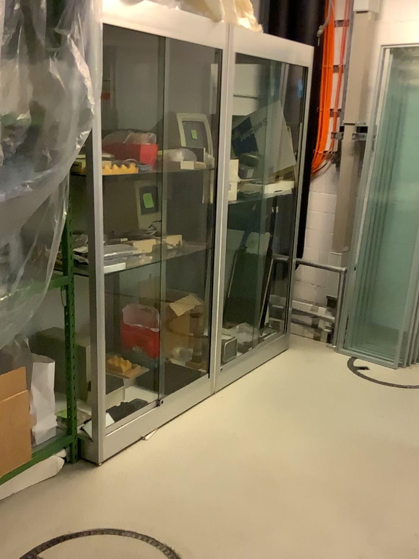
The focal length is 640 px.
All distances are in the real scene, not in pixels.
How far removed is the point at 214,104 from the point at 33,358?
5.79 feet

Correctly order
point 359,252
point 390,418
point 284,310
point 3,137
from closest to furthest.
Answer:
point 3,137
point 390,418
point 359,252
point 284,310

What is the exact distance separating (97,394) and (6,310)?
699 millimetres

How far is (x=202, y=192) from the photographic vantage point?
12.1 ft

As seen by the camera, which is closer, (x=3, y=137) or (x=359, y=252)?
(x=3, y=137)

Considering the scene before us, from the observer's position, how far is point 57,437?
9.40ft

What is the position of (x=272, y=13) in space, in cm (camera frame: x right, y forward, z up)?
(45, 465, 188)

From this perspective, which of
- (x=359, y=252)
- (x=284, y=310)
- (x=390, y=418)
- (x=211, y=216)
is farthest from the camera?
(x=284, y=310)

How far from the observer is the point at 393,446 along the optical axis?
3.19 m

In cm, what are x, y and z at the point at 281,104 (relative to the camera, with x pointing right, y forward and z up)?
(47, 426, 114)

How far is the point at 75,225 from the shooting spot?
2.66 m

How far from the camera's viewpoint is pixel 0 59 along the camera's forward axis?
2.22 m

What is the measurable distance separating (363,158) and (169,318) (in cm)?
188

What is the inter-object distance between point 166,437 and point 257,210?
1849 mm

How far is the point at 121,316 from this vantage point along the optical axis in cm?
360

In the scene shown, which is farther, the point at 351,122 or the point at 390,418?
the point at 351,122

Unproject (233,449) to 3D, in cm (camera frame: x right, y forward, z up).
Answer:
(12, 313, -84)

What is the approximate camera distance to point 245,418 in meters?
3.45

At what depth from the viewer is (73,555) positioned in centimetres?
231

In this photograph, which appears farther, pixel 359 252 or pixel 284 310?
pixel 284 310

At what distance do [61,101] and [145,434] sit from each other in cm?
164

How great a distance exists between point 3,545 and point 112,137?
1793mm

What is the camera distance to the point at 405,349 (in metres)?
4.33
